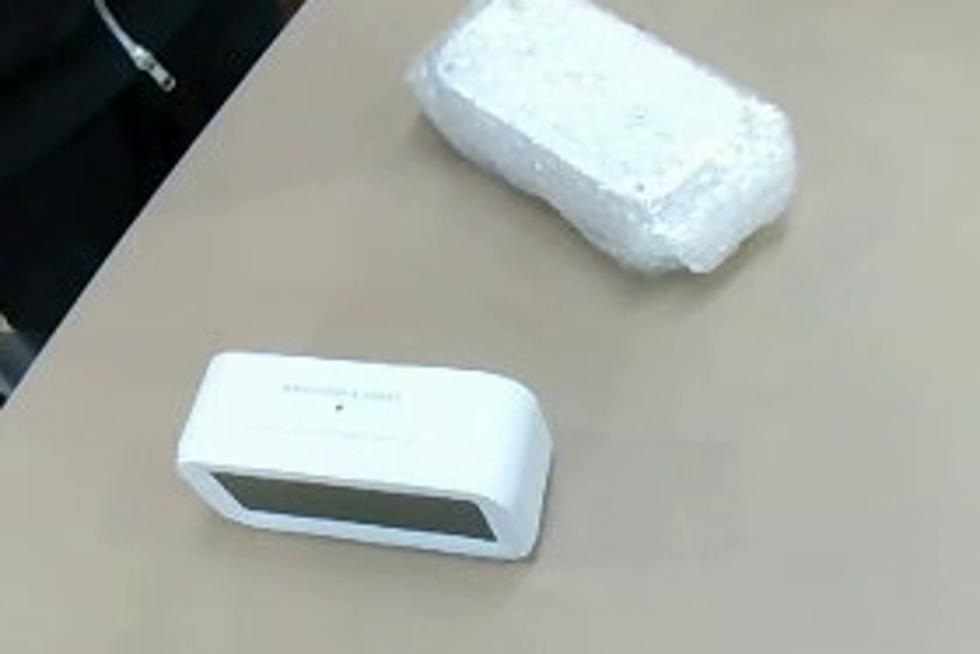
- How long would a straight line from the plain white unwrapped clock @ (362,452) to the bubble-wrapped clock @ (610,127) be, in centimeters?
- ~17 centimeters
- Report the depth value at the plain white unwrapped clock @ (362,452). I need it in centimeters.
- 45 centimeters from the camera.
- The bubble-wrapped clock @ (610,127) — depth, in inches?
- Around 20 inches.
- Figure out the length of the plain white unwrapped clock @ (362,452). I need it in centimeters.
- Estimated 14 centimeters.
